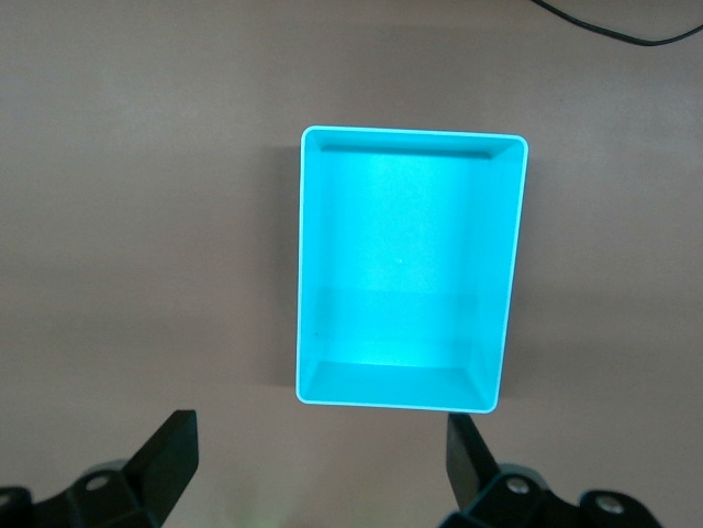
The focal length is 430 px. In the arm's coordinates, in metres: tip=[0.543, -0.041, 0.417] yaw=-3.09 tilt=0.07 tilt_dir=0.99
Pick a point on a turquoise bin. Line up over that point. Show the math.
Turquoise bin: at (411, 211)
Spot straight below the gripper: (355, 258)
Offset right in the image ≈ 0.073 m
Offset up in the image ≈ 0.061 m
Image right, in the arm's axes = (cos(yaw), sin(yaw)) = (cos(-3.09), sin(-3.09)) = (-0.999, -0.052)
Image up, in the arm's axes = (-sin(yaw), cos(yaw)) = (0.052, -0.999)
Move = offset right × image right + offset up × image up = 0.073 × (-0.999, -0.052) + 0.061 × (0.052, -0.999) = (-0.070, -0.065) m
Goal = tip + move = (0.543, -0.041) + (-0.070, -0.065) = (0.473, -0.106) m
Length of the move = √((-0.070)² + (-0.065)²) = 0.096 m
Lined up before the move (within 0.02 m)? 0.096 ≥ 0.02, so no
